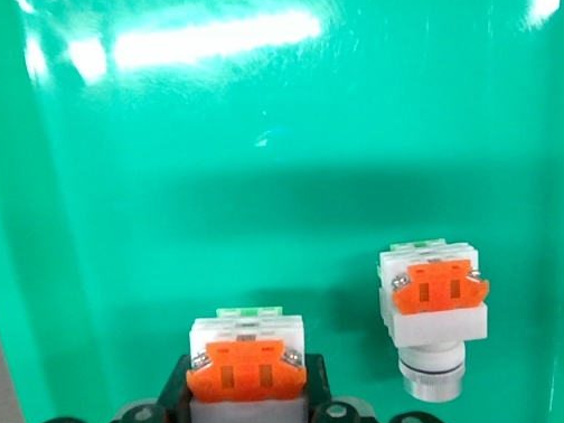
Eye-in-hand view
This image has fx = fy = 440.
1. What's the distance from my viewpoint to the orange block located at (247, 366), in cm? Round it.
13
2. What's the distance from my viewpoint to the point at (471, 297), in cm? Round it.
17
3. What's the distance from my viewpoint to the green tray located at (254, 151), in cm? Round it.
18
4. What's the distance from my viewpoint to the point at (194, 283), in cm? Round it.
20
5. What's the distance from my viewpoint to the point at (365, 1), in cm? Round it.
17
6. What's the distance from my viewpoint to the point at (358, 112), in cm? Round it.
18
